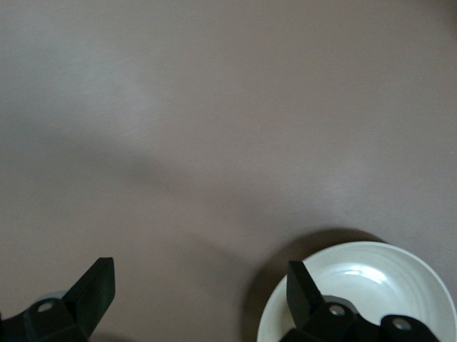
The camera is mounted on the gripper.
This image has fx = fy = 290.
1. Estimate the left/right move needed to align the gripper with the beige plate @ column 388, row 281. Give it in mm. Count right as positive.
+181
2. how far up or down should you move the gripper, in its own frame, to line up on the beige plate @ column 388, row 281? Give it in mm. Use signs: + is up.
-68
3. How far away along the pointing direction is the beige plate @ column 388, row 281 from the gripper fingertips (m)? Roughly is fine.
0.13
